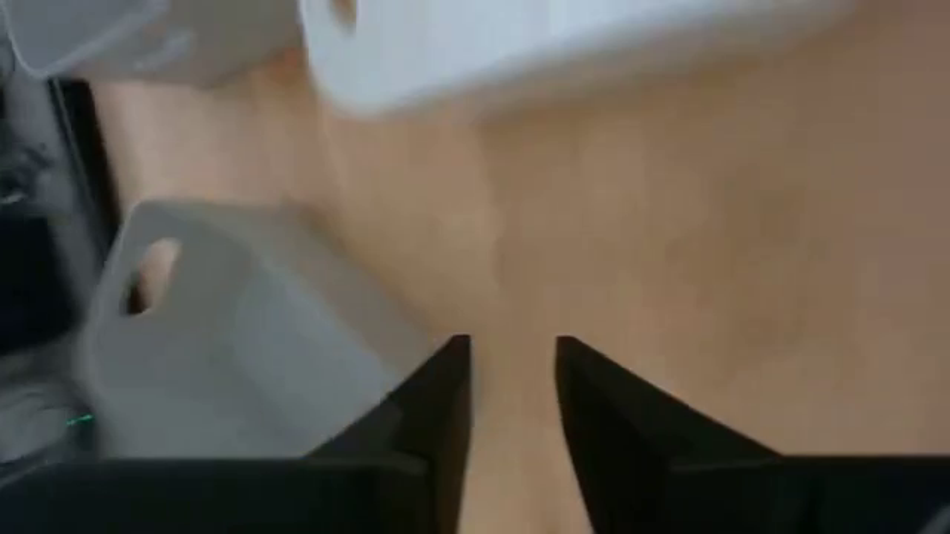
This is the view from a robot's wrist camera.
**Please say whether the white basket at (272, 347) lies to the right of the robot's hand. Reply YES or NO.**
NO

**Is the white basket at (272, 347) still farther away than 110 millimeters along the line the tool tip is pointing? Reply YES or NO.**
YES

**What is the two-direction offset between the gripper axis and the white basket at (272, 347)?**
152 millimeters left and 106 millimeters down

